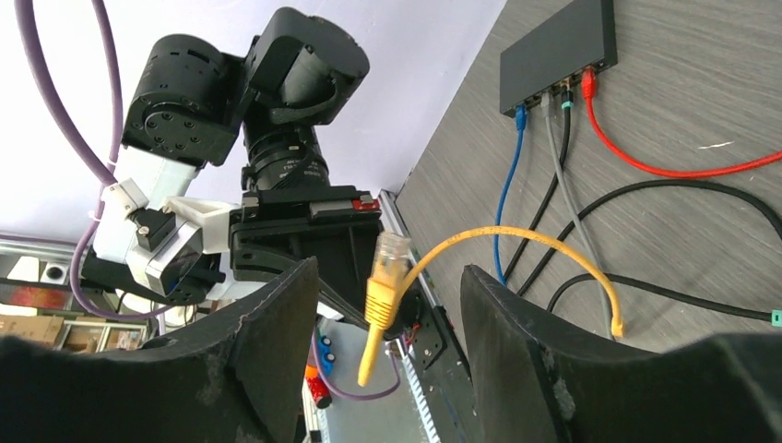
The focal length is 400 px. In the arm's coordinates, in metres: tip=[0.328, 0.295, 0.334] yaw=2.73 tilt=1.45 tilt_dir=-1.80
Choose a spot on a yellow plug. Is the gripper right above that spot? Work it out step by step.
Yellow plug: at (389, 268)
Where the gripper would land: (744, 347)
Offset right in the picture: about -0.007 m
Offset up in the picture: about 0.004 m
Picture right, in the arm's axes = (cos(yaw), sin(yaw)) = (cos(2.73), sin(2.73)) = (-0.916, 0.400)
Picture up, in the arm's axes = (-sin(yaw), cos(yaw)) = (-0.400, -0.916)
Move = offset right * picture right + offset up * picture up = -0.007 * (-0.916, 0.400) + 0.004 * (-0.400, -0.916) = (0.005, -0.006) m
Goal = tip + move = (0.328, 0.295) + (0.005, -0.006) = (0.333, 0.289) m
Length of the move = sqrt(0.005^2 + (-0.006)^2) = 0.008 m
Lined up (within 0.02 m)? 0.008 < 0.02, so yes
